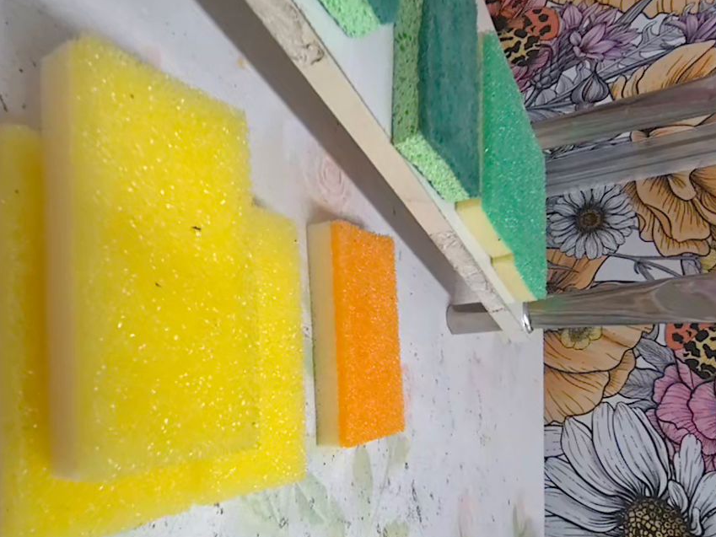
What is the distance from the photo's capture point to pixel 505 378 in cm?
64.2

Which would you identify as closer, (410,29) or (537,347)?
(410,29)

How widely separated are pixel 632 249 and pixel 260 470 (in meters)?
0.81

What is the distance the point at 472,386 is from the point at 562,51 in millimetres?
444

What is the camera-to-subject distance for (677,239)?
2.845 ft

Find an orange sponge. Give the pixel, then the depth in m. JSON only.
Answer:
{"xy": [364, 334], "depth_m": 0.320}

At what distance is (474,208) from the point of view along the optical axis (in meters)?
0.34

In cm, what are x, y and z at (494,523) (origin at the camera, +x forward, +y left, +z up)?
(55.5, -13.5, -23.9)

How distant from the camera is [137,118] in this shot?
169 millimetres

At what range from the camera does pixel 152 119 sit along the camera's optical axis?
6.85 inches

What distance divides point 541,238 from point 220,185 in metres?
0.30

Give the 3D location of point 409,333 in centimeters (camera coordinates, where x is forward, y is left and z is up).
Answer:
(42.7, -3.7, -4.7)

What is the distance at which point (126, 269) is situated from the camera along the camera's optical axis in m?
0.16

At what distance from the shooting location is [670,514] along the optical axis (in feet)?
2.42

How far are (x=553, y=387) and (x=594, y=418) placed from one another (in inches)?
2.74

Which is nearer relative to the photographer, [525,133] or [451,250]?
[451,250]

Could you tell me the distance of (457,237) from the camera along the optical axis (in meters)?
0.34
